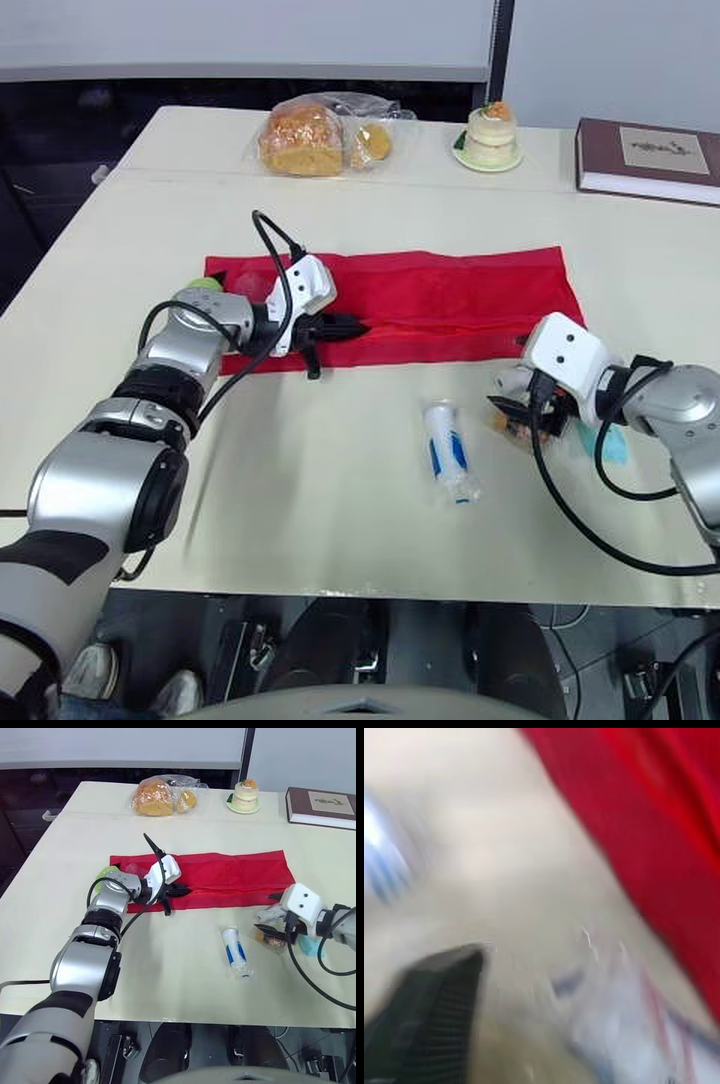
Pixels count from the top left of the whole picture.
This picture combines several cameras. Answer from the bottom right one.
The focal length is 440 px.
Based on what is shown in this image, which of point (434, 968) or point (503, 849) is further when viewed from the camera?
point (503, 849)

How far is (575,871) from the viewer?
0.156m

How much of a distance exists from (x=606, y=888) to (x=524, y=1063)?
69 mm

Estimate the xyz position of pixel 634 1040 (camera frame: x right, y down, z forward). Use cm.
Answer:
(2.5, 3.6, 11.3)

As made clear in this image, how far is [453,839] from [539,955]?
0.049 metres

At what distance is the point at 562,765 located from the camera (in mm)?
175

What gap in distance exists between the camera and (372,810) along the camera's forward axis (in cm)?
12.3

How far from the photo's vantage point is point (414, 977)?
77 millimetres

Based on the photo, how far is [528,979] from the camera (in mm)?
131

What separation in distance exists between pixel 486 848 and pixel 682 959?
7.7 centimetres

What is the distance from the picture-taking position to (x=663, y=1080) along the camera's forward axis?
0.106m

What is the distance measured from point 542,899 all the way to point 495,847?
0.025 metres

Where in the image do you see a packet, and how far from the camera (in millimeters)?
(658, 1069), 107 millimeters

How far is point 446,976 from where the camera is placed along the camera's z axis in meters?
0.076

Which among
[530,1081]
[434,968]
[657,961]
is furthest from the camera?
[657,961]

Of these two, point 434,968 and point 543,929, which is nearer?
point 434,968

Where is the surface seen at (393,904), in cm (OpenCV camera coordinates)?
(-4.4, 0.0, 13.3)

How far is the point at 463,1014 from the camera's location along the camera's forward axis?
0.085 metres
